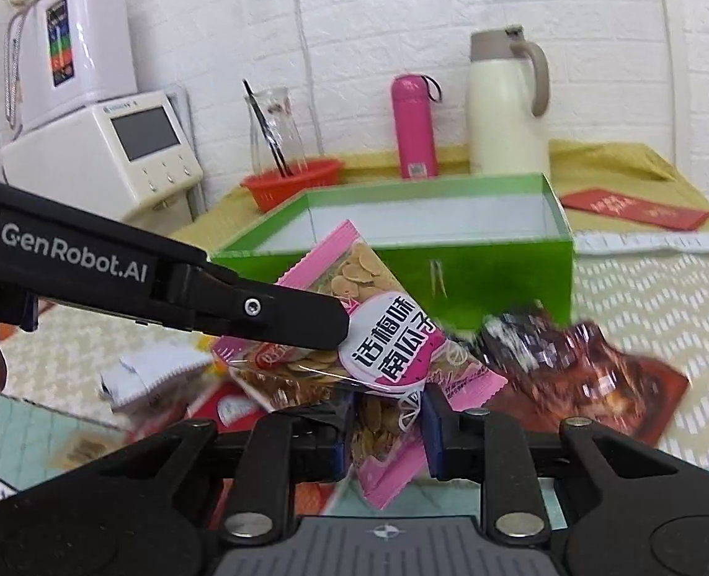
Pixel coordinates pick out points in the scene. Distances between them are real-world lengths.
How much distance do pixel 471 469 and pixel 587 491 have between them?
2.8cm

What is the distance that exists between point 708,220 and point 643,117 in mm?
314

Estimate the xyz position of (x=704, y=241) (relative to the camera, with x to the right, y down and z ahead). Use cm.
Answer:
(36.7, -4.7, 38.4)

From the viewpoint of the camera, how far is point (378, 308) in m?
0.148

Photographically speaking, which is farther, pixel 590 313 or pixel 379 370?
pixel 590 313

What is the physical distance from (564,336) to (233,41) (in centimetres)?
86.2

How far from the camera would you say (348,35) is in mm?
756

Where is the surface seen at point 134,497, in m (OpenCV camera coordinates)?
(-0.034, 0.032, 0.060)

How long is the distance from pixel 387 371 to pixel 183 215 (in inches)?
36.80

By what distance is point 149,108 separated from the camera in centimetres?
83.1

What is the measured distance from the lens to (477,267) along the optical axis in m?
0.301

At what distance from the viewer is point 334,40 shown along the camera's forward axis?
76.7 centimetres

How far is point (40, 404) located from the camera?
0.320 m

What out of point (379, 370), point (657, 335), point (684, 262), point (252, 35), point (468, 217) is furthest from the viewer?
point (252, 35)

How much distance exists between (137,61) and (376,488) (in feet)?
3.571

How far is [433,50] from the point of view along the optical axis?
2.377ft

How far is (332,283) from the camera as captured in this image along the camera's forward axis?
152 mm

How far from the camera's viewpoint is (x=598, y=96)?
2.187 feet

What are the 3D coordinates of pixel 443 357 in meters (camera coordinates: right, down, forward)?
(0.029, 0.023, 0.148)

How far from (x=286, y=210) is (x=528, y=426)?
367 mm

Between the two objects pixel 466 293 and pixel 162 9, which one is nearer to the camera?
pixel 466 293

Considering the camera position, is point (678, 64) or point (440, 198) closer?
point (440, 198)

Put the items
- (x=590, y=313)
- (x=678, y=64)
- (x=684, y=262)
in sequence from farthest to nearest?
(x=678, y=64) > (x=684, y=262) > (x=590, y=313)
